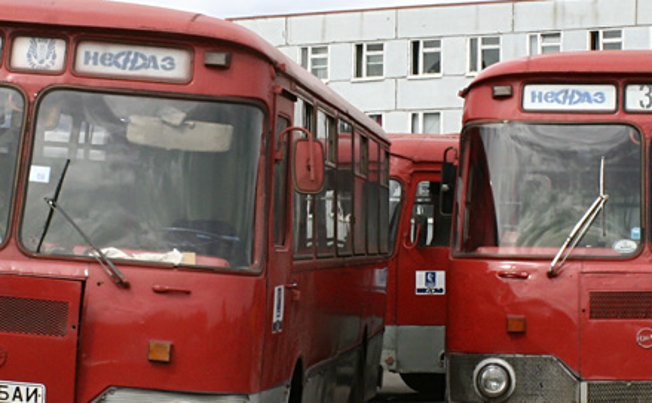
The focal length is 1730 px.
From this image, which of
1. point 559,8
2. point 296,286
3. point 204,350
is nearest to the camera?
point 204,350

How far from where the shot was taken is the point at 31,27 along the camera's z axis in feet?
30.1

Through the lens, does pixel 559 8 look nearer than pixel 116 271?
No

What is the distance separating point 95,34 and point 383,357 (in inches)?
494

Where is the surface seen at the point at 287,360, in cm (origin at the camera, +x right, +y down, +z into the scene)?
(-23, 93, 1019)

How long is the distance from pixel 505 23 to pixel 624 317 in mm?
54172

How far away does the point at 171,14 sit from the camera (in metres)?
9.29

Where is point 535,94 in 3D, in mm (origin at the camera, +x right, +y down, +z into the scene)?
(1407, -719, 11649)

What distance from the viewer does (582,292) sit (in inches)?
445

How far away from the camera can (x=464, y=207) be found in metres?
11.8

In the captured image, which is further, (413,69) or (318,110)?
(413,69)

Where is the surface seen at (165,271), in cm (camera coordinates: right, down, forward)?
(-82, 36, 886)

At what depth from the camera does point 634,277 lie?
11.3 m

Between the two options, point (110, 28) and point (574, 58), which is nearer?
point (110, 28)

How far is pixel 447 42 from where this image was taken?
6619cm

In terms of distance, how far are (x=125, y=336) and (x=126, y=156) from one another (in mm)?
936

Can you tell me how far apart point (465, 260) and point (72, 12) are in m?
3.64

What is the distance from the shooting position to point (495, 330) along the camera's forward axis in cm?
1140

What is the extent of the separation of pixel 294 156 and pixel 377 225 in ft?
21.0

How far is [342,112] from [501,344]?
262 cm

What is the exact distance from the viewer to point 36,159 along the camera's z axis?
900 cm

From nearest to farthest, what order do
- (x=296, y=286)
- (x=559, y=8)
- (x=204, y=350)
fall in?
(x=204, y=350)
(x=296, y=286)
(x=559, y=8)

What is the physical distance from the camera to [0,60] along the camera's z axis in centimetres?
913
